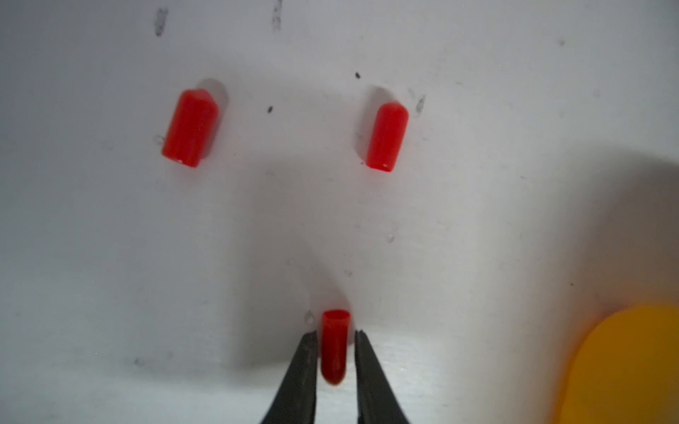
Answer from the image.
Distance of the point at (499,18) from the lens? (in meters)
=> About 0.098 meters
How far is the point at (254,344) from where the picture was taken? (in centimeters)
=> About 9.3 centimeters
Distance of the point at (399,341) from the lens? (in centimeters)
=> About 10.2 centimeters
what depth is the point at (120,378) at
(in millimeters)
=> About 86 millimeters
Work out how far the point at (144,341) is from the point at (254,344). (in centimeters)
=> About 3.9 centimeters
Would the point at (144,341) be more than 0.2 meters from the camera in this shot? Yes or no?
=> No
